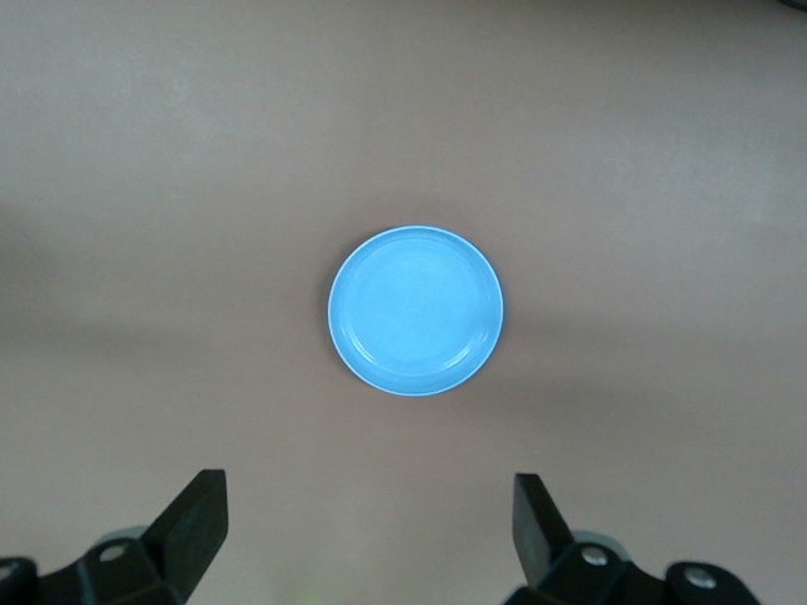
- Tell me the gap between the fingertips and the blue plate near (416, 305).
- 15.9 in.
